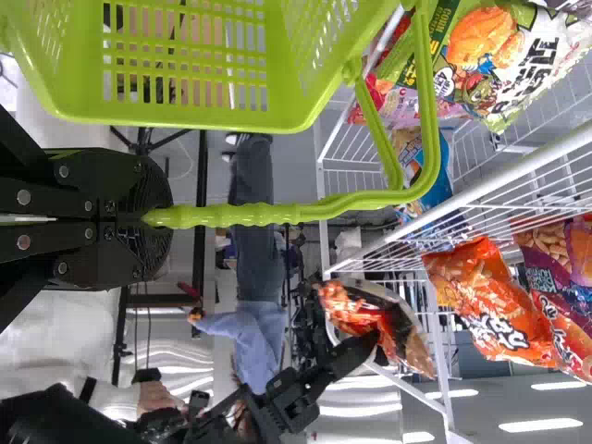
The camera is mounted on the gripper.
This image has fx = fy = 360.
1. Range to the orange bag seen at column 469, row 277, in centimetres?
Approximately 53.8 centimetres.
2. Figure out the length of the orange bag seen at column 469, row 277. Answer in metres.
Approximately 0.197 metres.
